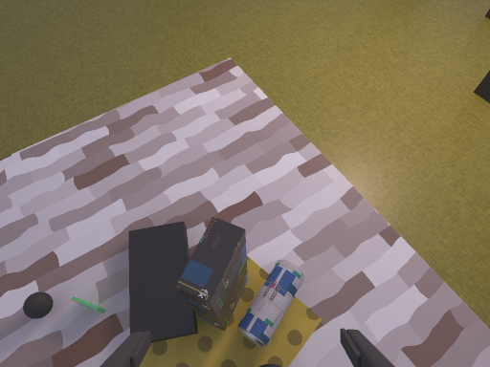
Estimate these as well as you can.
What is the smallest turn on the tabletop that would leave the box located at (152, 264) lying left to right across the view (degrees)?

about 79°

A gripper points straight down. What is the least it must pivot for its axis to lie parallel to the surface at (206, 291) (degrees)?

about 90°

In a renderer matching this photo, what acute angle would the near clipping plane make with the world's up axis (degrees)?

about 59°

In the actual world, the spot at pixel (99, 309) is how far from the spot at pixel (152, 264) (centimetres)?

about 11 centimetres

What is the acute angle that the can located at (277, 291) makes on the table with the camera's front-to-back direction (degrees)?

about 35°

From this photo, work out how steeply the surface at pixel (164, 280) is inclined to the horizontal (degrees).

about 0°

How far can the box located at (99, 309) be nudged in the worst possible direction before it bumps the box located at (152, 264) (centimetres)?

about 5 centimetres

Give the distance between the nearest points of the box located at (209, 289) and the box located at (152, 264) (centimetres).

about 1 centimetre

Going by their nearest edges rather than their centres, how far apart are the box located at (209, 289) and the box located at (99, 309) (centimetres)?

about 17 centimetres

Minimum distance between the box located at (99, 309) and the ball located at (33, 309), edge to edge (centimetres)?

about 4 centimetres

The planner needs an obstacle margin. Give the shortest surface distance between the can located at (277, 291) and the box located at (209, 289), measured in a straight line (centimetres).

about 2 centimetres

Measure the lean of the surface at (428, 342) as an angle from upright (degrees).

about 90°

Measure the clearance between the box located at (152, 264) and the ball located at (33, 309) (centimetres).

about 13 centimetres

